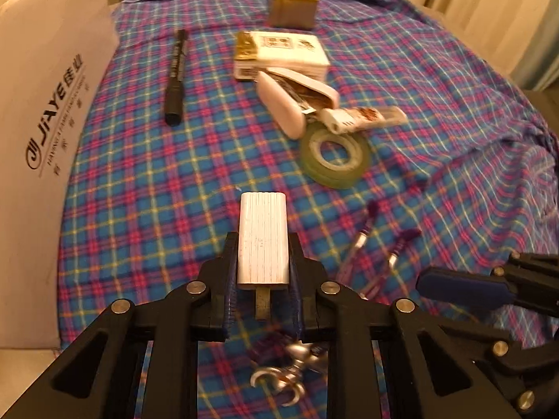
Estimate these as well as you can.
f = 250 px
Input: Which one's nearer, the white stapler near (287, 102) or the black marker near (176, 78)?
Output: The white stapler
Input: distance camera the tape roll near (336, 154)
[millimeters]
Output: 161 mm
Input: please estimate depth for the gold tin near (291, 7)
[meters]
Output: 0.227 m
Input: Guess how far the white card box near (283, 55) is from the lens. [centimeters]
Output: 17.7 cm
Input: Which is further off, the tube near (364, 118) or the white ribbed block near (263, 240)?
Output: The tube
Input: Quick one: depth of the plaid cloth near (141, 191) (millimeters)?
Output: 142 mm
